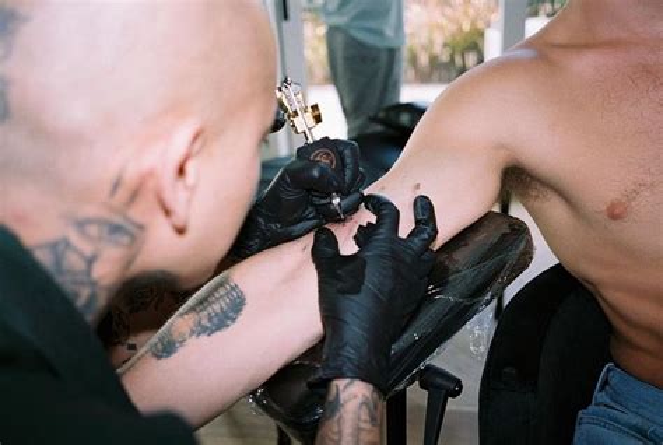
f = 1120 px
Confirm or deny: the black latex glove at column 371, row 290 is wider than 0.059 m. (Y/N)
Y
